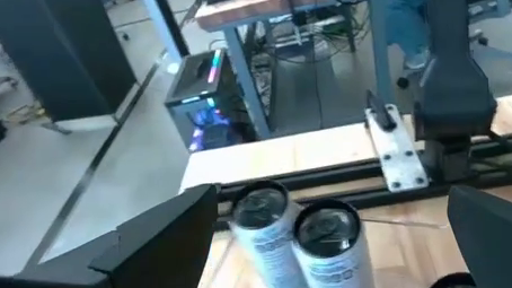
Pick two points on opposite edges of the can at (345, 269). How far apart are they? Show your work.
True size ≈ 5.0 cm
Edge pixels: (306, 278), (370, 264)
Size in pixels = √((370 − 306)² + (278 − 264)²) = 66 px
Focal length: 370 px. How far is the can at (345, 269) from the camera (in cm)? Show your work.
Depth = focal length × true size ÷ size in pixels = 370 × 5.0 ÷ 66 = 28.0 cm
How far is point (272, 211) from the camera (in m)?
0.30
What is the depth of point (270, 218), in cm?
29.5
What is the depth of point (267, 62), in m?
2.26
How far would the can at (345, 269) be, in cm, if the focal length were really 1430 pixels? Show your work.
Depth = focal length × true size ÷ size in pixels = 1430 × 5.0 ÷ 66 = 108.3 cm
